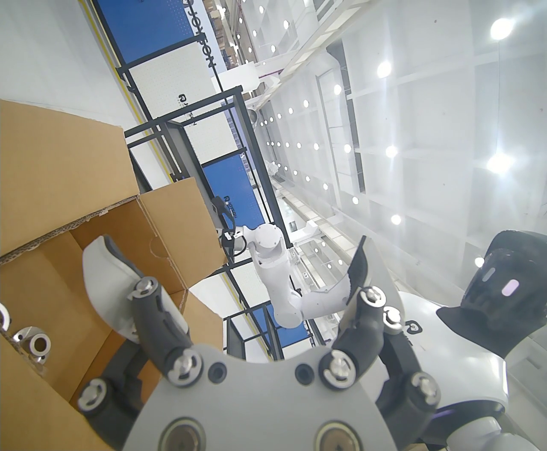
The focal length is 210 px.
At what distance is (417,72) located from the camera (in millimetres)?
3425

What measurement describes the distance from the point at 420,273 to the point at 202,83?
6.03 metres

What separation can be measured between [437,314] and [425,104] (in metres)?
4.84

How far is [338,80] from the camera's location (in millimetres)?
4949

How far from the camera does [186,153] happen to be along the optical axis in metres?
1.02

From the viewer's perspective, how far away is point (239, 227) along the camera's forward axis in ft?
2.01

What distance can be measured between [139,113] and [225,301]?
279.4 cm

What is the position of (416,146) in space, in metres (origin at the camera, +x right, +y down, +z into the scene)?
(3.201, -1.707, 4.052)

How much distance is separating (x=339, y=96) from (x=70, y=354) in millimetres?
6491

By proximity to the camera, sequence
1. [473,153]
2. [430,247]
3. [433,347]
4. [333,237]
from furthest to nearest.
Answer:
1. [333,237]
2. [430,247]
3. [473,153]
4. [433,347]

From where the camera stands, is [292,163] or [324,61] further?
[292,163]

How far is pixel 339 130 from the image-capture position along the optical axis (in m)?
5.64

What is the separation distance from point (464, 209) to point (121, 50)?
6.05 metres

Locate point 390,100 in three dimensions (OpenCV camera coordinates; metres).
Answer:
(2.714, -2.715, 4.125)

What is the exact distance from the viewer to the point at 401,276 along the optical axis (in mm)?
5435

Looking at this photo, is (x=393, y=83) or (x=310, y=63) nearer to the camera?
(x=393, y=83)

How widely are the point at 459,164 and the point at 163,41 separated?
5.05m

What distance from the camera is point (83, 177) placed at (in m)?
0.22

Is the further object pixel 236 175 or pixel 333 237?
pixel 333 237

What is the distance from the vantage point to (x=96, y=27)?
6.842 ft

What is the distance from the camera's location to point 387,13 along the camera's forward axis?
133.33 inches

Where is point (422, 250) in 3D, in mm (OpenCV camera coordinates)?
(3929, 521, 4854)

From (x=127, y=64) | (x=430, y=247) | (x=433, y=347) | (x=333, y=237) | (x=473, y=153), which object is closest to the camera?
(x=433, y=347)
